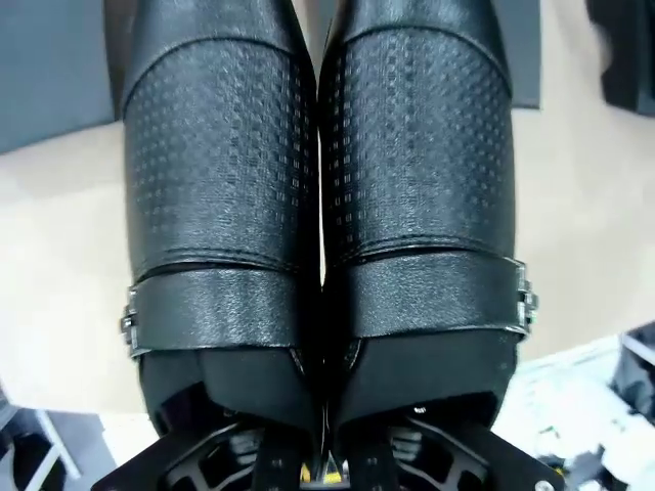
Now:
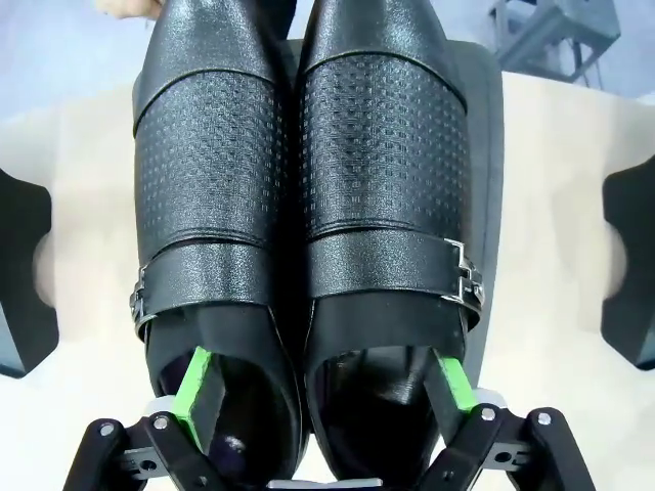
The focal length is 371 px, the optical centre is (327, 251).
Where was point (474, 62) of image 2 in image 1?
out of view
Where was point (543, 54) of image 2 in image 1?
out of view
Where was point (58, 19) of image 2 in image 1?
out of view
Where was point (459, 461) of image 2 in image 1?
on the gripper
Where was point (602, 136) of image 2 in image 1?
out of view
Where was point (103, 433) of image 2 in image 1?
on the gripper
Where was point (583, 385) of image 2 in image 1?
[598, 142]
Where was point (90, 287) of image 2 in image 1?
hidden
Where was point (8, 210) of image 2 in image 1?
out of view
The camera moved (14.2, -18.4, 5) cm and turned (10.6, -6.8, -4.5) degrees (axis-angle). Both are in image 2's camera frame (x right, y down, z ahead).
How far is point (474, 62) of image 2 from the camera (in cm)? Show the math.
Same point in image 1: out of view, so can't triangulate
Depth ~ 17.8 cm
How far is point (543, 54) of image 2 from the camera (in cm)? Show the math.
Same point in image 1: out of view, so can't triangulate
Depth ~ 104.1 cm
